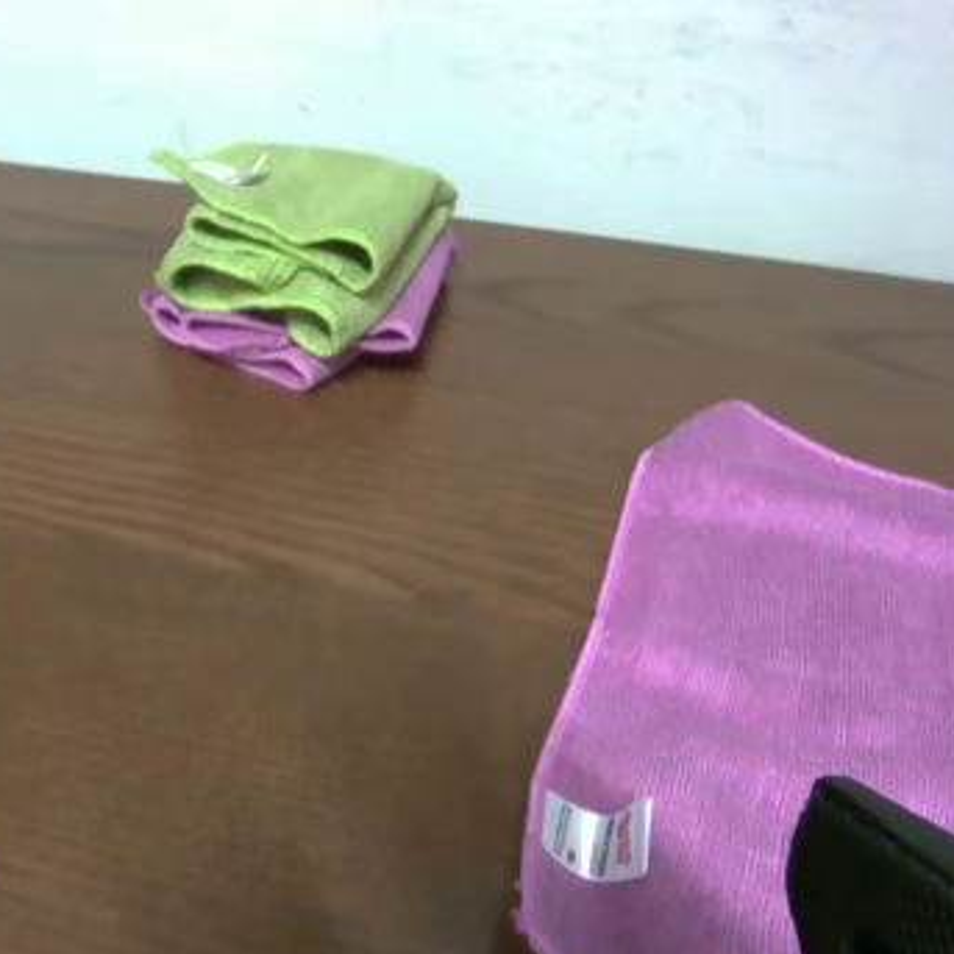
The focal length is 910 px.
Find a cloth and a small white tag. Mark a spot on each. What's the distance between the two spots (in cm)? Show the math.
Cloth: pixel (916, 638), depth ≈ 32.8 cm
Small white tag: pixel (596, 844), depth ≈ 25.9 cm
Gap across the image ≈ 14.3 cm
Depth gap = 32.8 - 25.9 = 6.9 cm
Straight-line distance = √(gap across the image² + depth gap²) = √(14.3² + 6.9²) = 15.9 cm
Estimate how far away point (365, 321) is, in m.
0.420
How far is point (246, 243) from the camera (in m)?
0.416
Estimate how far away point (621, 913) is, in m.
0.244
